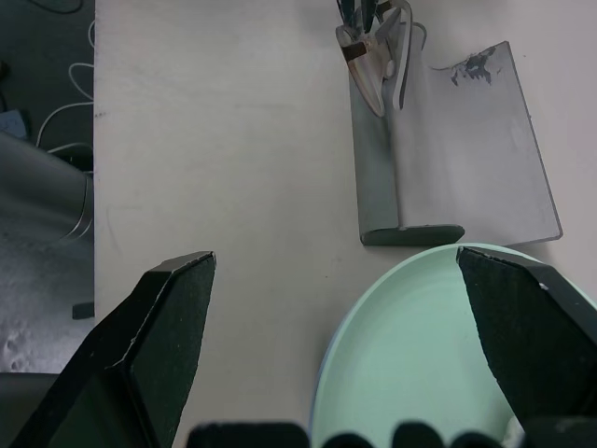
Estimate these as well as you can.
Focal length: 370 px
From where this photo was taken, how far away is the point at column 398, row 119?
22.6 centimeters

Given the point at column 406, row 182 and the point at column 160, row 270, return the one farther from the camera.
the point at column 406, row 182

Tell me the distance from the viewpoint to the point at column 326, row 252.
20.1 centimeters

distance from camera to the mint green plate at pixel column 420, row 354?
18.3 centimeters

What's the camera's distance to the point at column 152, row 201?
19.3 centimeters

Where along the depth axis is the point at column 120, row 142, counting from the camera?
20.0 centimeters

